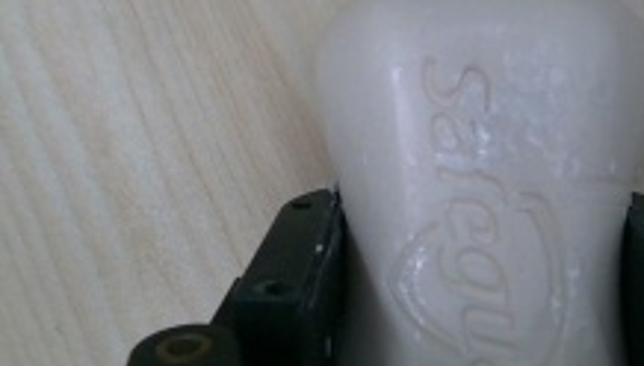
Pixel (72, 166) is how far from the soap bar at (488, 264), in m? 0.087 m
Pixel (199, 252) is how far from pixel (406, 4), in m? 0.064 m
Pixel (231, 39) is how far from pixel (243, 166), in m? 0.024 m
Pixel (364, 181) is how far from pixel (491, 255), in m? 0.018 m
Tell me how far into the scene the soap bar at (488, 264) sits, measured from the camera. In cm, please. 6.6 cm
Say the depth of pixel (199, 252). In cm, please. 12.0 cm
